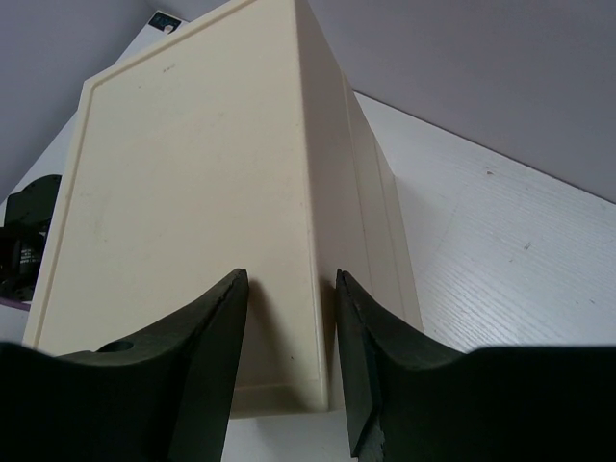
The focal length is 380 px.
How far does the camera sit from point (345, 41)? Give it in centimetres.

About 39.4 cm.

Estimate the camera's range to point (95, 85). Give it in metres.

About 0.261 m.

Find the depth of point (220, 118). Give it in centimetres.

About 19.2 cm.

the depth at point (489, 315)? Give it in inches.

About 12.7 in.

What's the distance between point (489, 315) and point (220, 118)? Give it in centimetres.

About 27.1 cm.

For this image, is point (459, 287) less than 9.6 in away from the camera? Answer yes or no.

No.

